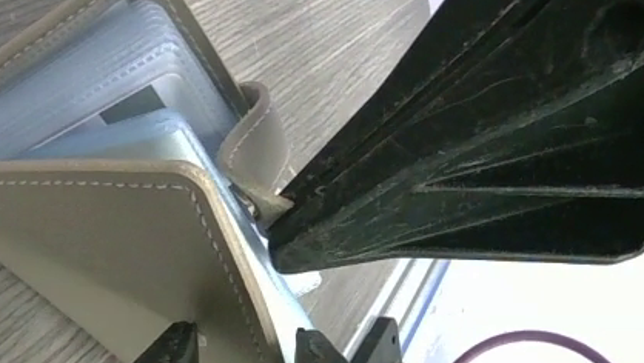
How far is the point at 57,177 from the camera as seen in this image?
0.120 metres

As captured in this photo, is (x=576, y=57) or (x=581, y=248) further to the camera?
(x=581, y=248)

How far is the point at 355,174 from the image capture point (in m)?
0.131

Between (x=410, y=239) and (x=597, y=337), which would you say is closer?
(x=410, y=239)

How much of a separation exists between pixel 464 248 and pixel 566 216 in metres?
0.022

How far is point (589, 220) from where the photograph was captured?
148 mm

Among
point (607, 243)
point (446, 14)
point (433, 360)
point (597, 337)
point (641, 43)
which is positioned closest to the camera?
point (641, 43)

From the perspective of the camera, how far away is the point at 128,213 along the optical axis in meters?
0.122

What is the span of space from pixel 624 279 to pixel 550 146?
50.0 centimetres

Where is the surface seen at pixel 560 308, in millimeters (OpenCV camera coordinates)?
(213, 116, 614)

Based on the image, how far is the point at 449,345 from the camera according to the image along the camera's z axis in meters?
0.560

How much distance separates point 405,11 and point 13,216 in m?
0.363

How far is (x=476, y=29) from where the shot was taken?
0.121 metres

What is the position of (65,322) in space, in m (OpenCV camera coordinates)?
(-0.074, 0.040, 0.183)

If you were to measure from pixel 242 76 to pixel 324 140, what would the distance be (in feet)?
0.269

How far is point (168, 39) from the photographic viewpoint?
0.151 metres

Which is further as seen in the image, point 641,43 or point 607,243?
point 607,243

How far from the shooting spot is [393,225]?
0.141 m

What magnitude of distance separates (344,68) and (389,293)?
0.506ft

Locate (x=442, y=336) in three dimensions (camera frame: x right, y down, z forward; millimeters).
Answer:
(98, 127, 546)

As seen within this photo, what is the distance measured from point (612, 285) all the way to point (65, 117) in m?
0.549

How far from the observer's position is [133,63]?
144 millimetres

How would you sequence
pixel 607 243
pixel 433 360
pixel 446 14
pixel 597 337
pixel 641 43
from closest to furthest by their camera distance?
pixel 641 43
pixel 446 14
pixel 607 243
pixel 433 360
pixel 597 337
